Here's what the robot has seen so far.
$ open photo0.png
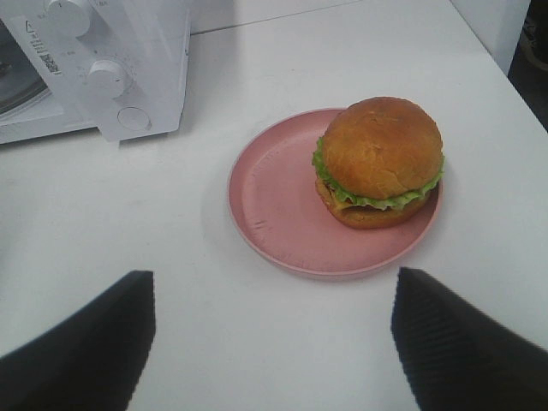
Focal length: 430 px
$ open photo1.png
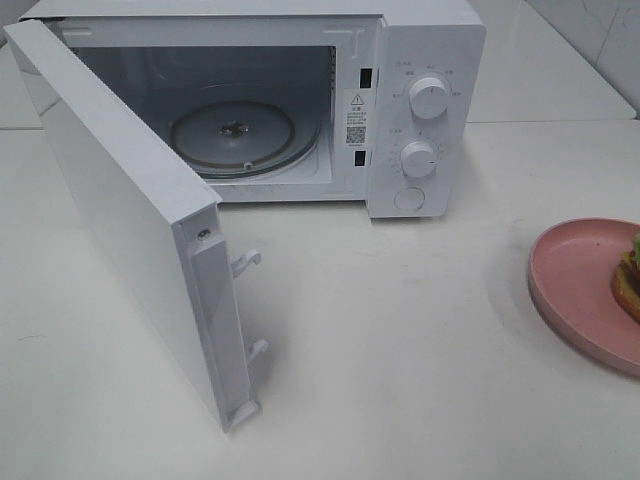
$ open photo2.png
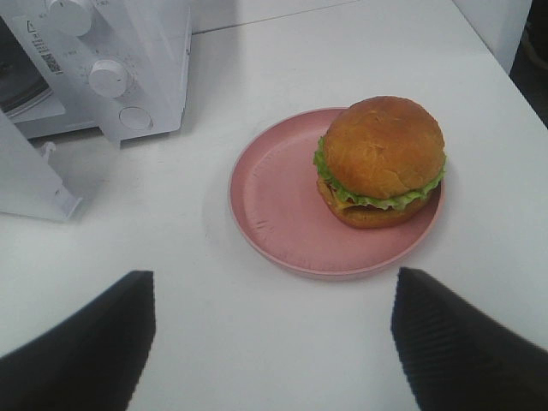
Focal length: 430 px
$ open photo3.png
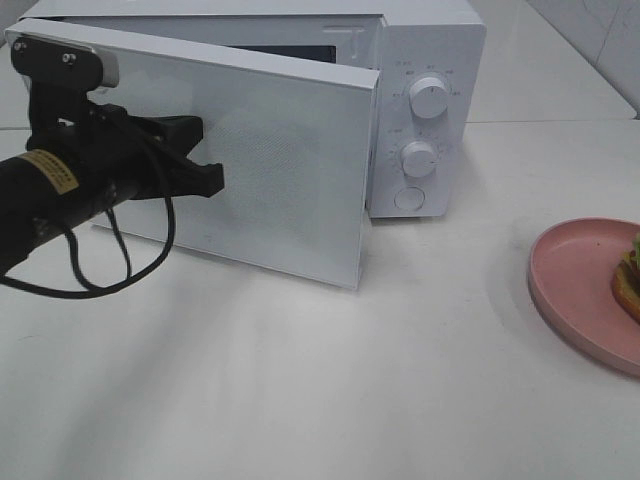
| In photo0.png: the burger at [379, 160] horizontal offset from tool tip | 3.6 in to the right |
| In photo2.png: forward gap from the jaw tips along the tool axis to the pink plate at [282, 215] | 11.4 in |
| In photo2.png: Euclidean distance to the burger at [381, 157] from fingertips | 9.9 in |
